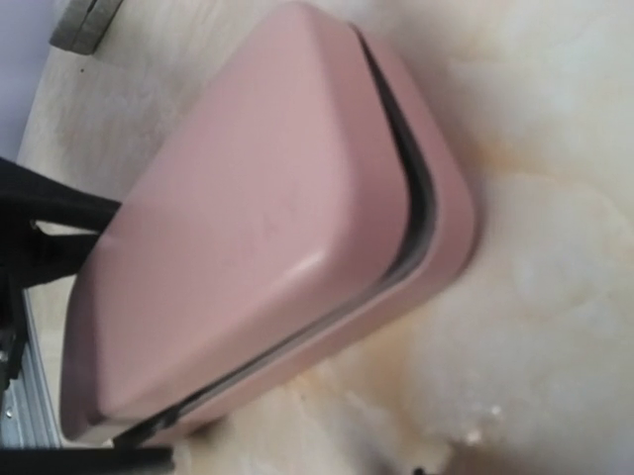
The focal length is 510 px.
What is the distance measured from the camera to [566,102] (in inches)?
3.39

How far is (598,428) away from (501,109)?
0.062m

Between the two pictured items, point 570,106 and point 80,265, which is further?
point 80,265

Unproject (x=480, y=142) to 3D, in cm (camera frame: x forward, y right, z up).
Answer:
(9.9, 3.4, 1.9)

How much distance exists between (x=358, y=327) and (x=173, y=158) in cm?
6.4

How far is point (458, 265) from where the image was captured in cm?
9.1

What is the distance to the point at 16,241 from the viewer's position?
18.5 centimetres

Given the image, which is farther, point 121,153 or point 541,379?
point 121,153

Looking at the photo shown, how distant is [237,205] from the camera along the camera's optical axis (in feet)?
0.312

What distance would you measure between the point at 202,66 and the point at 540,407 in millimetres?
176

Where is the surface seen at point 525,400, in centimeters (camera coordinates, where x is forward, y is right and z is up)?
(8.4, 3.8, -2.9)

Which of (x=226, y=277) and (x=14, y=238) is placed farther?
(x=14, y=238)

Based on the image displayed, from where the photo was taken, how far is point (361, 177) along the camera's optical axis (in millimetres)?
74

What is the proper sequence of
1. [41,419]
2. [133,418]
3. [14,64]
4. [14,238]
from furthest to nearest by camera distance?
1. [14,64]
2. [41,419]
3. [14,238]
4. [133,418]

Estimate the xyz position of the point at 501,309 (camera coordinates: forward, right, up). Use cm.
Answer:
(9.1, 3.5, -1.3)

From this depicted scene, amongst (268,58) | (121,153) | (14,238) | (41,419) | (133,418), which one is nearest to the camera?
(268,58)

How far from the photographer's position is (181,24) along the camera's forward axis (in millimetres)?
225

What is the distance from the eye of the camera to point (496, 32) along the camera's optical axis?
9.9cm

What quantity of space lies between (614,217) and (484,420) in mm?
44

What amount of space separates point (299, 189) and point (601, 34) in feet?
0.206

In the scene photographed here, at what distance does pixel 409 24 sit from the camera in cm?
11.8

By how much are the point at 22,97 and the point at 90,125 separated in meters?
0.307

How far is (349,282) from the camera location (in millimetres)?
79
